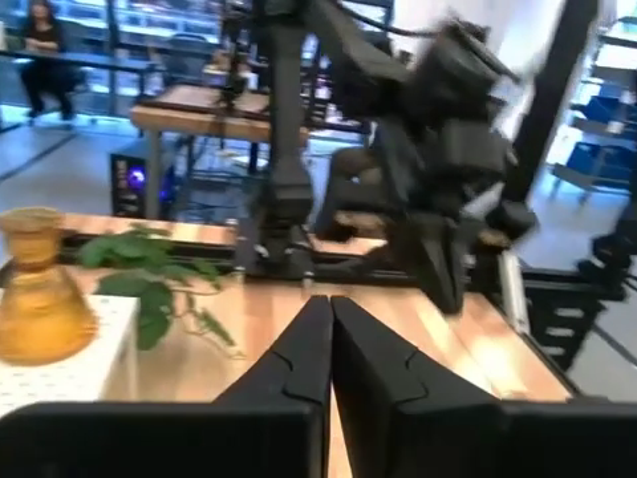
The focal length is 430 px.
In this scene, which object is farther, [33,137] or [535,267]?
[33,137]

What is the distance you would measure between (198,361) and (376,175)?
31.0 cm

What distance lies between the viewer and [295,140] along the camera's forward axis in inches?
23.37

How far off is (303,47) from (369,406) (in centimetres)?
52.0

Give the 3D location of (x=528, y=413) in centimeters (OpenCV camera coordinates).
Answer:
(1.7, 1.4, 3.6)

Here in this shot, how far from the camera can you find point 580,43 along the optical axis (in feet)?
1.909

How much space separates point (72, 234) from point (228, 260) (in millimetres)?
270

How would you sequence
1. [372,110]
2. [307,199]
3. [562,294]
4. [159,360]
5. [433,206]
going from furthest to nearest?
[562,294] → [307,199] → [159,360] → [372,110] → [433,206]

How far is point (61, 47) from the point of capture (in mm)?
3911

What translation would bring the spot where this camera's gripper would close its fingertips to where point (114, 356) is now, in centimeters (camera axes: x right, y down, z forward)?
(-15.1, 6.5, 19.2)

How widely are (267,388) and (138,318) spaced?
0.417m

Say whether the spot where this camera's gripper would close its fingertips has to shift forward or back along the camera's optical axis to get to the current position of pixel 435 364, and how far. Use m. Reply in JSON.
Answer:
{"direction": "back", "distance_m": 0.039}

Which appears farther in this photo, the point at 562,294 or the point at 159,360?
the point at 562,294

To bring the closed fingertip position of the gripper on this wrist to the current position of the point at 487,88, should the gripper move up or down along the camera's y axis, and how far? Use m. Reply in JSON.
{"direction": "up", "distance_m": 0.133}

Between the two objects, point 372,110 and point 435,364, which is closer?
point 435,364

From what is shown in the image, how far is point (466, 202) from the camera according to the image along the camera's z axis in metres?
0.365

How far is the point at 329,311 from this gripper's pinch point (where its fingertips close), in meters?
0.015

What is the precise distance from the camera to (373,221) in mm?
359

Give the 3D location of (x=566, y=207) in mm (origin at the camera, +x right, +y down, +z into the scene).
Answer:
(2176, -274, 3909)

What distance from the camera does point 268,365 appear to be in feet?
0.225

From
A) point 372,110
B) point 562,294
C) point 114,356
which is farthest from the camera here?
point 562,294

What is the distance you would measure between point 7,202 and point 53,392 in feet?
10.214

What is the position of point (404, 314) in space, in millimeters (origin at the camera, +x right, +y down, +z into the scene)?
(132, 117, 676)

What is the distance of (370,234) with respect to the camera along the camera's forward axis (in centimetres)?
36.7

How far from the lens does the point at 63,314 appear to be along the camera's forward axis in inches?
11.32

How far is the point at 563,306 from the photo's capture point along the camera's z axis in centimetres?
80.0

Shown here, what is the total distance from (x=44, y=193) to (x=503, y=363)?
10.613 ft
